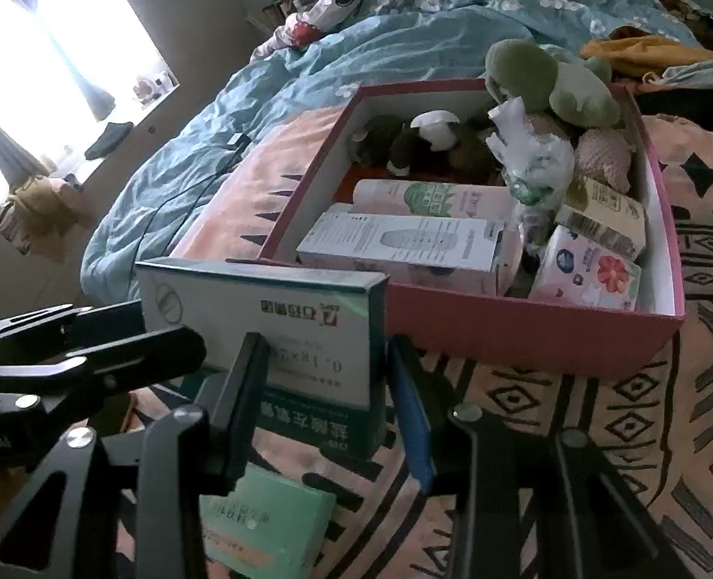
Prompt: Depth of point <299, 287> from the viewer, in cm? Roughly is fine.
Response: 11 cm

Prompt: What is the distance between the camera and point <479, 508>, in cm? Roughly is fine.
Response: 6 cm

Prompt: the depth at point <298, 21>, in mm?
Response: 995 mm

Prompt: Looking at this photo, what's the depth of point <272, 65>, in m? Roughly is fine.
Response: 1.00 m

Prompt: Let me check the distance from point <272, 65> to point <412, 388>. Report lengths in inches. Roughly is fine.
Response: 47 in

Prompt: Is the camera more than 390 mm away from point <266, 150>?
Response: yep

